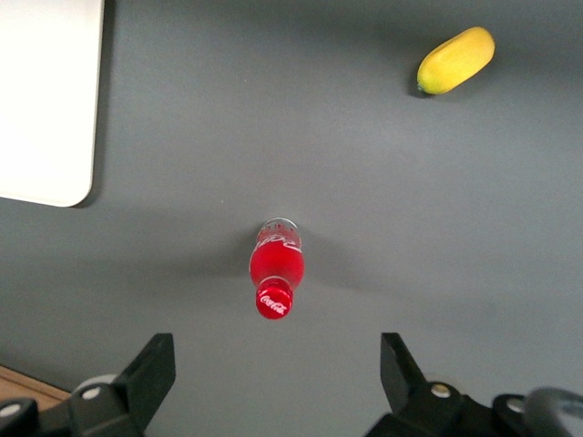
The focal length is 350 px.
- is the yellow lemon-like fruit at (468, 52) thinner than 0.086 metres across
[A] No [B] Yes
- B
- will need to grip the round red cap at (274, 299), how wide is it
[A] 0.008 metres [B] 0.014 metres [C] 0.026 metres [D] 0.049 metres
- C
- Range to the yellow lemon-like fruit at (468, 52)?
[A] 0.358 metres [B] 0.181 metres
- A
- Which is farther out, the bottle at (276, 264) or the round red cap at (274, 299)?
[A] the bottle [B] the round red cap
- A
